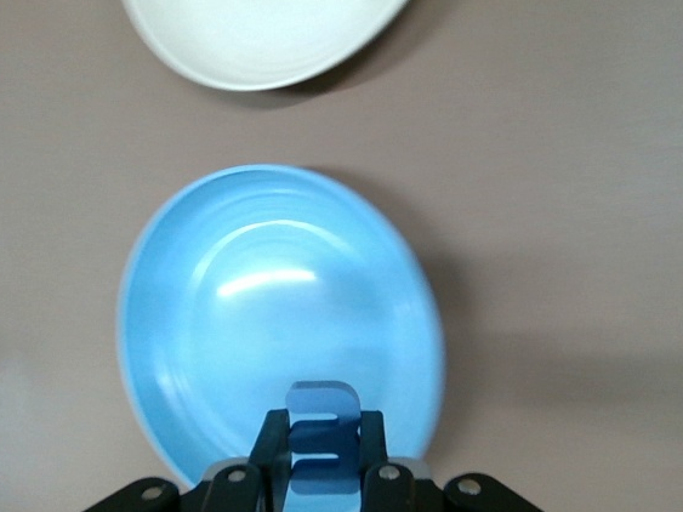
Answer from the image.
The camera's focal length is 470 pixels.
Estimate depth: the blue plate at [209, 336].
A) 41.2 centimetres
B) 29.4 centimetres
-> B
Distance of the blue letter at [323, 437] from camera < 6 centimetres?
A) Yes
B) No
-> B
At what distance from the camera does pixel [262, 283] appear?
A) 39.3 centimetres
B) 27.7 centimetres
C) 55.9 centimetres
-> B
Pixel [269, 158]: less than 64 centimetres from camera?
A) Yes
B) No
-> A
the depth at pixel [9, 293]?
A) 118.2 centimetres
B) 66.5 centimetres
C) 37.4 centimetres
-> C
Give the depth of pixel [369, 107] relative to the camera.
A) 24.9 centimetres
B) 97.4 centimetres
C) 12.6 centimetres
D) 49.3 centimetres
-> A
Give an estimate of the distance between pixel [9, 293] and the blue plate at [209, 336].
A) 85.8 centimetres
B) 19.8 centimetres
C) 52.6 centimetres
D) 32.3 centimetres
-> B
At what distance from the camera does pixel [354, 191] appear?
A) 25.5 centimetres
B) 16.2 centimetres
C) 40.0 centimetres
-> A
